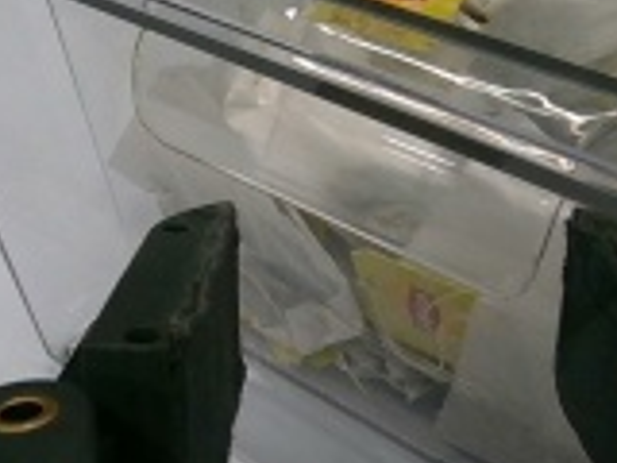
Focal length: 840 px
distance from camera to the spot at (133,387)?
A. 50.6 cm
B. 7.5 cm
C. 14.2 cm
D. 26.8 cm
B. 7.5 cm
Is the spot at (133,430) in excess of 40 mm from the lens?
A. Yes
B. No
A. Yes
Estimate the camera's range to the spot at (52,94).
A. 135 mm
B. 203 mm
A. 135 mm
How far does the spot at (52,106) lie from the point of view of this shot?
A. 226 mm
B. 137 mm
B. 137 mm
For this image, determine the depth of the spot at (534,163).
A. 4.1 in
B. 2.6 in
B. 2.6 in
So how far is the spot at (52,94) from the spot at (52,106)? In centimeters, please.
0.2 cm
